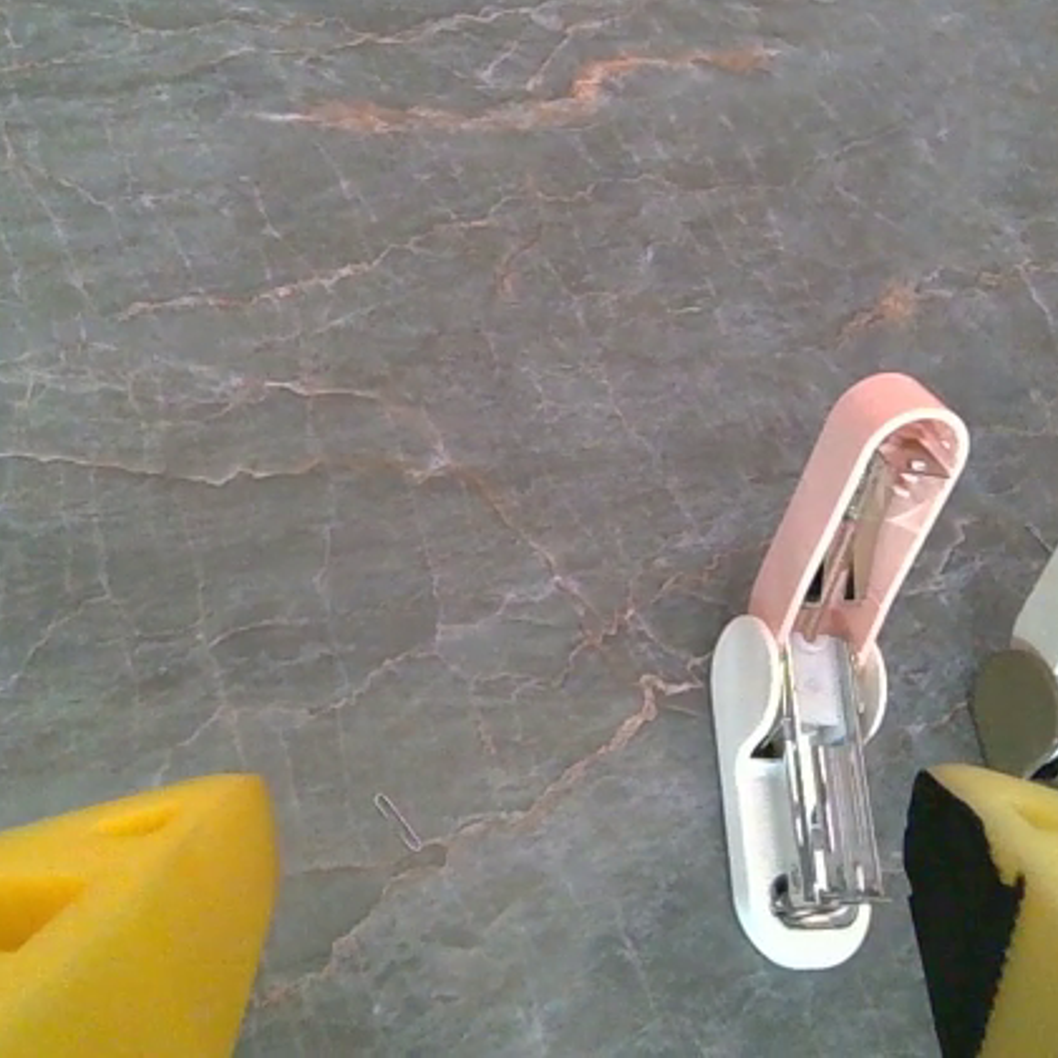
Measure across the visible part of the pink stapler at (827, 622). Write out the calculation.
True size ≈ 11.1 cm
Opposite edges: (763, 952), (875, 376)
Apparent size = sqrt((875 - 763)^2 + (952 - 376)^2) = 587 px
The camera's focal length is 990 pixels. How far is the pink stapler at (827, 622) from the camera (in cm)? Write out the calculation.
Distance = focal length * true size / apparent size = 990 * 11.1 / 587 = 18.7 cm
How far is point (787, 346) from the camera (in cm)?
27.3
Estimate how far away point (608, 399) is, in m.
0.24
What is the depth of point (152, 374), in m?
0.20
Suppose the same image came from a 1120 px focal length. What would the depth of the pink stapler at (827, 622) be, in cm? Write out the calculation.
Distance = focal length * true size / apparent size = 1120 * 11.1 / 587 = 21.2 cm
